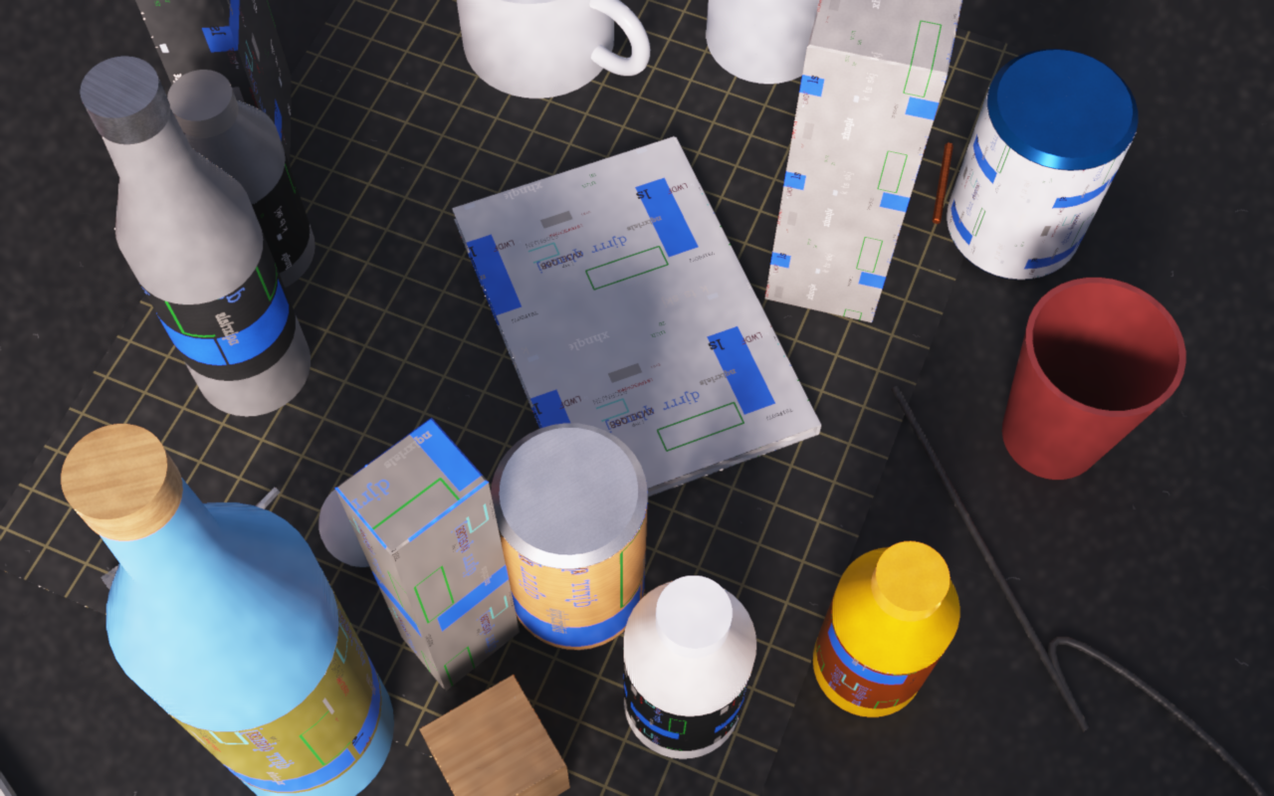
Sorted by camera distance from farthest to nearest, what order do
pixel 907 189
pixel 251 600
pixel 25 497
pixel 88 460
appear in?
pixel 25 497, pixel 907 189, pixel 251 600, pixel 88 460

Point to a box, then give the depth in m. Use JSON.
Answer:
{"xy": [857, 148], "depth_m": 0.663}

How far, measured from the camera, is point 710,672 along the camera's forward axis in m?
0.595

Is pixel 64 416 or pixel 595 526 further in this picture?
pixel 64 416

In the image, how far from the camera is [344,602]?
719mm

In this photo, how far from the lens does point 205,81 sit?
0.693 meters

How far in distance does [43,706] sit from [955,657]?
0.435 meters

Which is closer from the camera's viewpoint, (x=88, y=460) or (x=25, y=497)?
(x=88, y=460)

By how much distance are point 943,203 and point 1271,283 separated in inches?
7.21

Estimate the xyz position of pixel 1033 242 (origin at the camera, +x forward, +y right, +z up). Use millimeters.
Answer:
(766, 206, 81)

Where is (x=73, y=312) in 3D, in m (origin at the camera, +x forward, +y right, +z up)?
(0.793, -0.304, 0.046)

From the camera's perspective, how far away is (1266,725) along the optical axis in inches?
27.45

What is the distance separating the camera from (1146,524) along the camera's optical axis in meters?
0.743

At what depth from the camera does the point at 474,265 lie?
2.641 ft

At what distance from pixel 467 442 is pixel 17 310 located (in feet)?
0.847

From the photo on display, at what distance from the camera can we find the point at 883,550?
63.8 cm

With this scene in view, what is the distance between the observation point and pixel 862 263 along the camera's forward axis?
0.743 metres

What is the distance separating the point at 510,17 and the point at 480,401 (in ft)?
0.690
